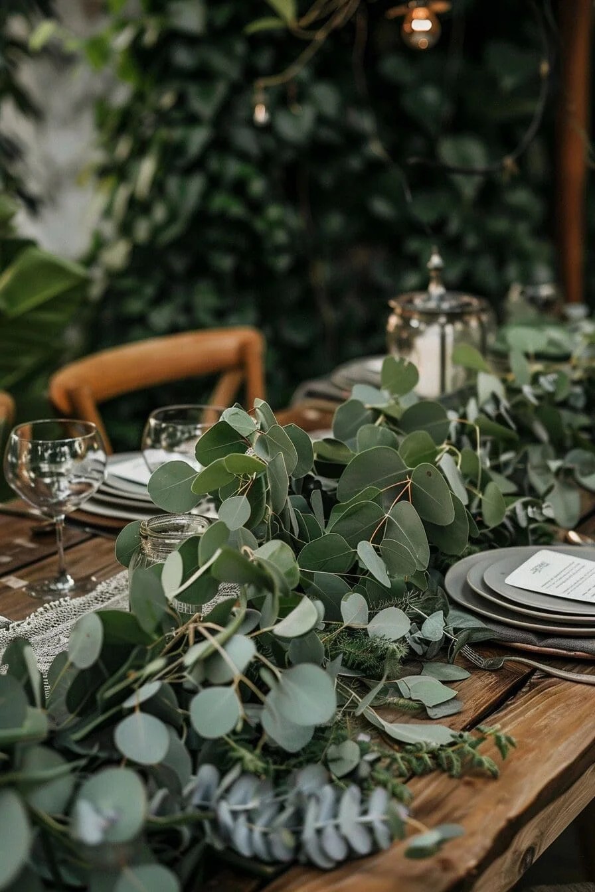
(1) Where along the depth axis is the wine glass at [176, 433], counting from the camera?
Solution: 1.84 m
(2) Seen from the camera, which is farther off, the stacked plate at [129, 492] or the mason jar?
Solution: the stacked plate
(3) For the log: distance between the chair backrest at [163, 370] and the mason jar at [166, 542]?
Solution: 1.23 m
